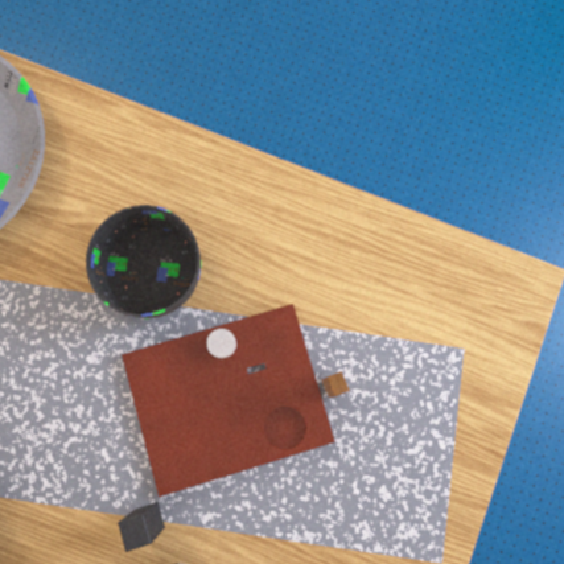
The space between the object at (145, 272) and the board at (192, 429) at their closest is 1.0 inches.
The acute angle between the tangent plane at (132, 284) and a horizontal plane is 0 deg.
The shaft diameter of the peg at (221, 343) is 1.1 inches.
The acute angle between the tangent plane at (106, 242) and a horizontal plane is 81 deg.
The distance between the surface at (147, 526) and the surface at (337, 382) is 8.2 inches.
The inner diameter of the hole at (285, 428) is 1.6 inches.
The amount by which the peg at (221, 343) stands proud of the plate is 0.6 inches.
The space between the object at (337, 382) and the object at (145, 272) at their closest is 6.0 inches.
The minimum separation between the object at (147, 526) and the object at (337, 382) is 7.7 inches.
